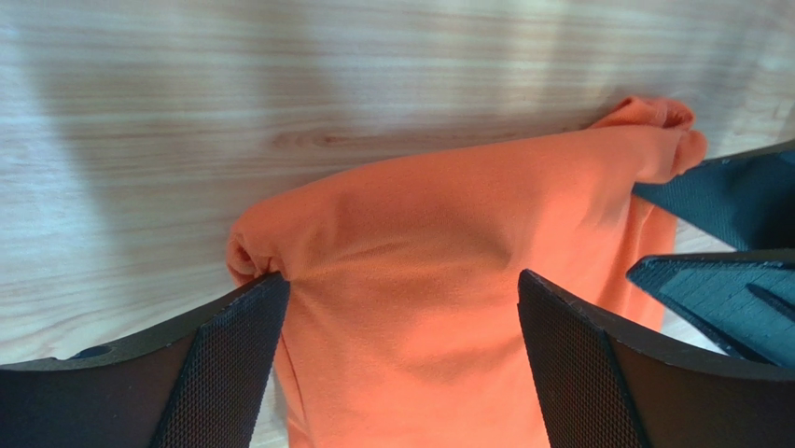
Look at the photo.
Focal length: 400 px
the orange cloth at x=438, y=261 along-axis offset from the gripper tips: 0.005 metres
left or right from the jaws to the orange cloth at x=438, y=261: right
